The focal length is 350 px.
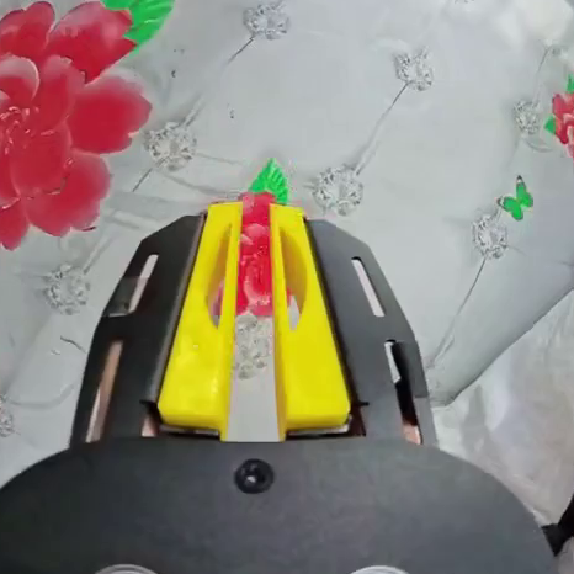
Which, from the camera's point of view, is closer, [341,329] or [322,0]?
[341,329]

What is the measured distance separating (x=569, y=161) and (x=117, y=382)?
0.347 metres

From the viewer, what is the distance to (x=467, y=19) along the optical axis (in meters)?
0.212

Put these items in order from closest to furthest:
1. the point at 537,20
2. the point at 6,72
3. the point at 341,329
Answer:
1. the point at 341,329
2. the point at 6,72
3. the point at 537,20

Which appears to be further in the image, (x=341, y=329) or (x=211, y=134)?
(x=211, y=134)

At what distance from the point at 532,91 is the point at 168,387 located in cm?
33.7

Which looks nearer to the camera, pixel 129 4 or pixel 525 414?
pixel 129 4

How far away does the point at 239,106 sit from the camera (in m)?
0.197

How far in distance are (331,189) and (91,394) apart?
179mm

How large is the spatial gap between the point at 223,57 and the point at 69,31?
0.123m

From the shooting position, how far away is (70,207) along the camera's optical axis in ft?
0.621

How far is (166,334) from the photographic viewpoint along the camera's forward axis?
7.7 cm

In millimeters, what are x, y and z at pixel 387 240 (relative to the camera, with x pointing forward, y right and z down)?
(214, 64, -28)

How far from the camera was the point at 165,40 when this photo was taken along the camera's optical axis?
18.4cm

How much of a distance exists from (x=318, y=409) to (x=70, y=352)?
19.1 centimetres

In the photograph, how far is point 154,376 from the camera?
0.070 metres

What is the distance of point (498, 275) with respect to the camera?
0.737 ft

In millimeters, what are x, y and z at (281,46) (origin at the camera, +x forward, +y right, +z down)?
(196, -1, -161)

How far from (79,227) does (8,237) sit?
5.7cm

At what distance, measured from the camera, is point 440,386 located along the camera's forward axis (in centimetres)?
22.4

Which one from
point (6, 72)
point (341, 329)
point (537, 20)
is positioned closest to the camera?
point (341, 329)

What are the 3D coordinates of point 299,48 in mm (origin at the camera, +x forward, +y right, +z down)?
(197, 11, -160)

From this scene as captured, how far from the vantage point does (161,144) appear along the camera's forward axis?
0.193 meters
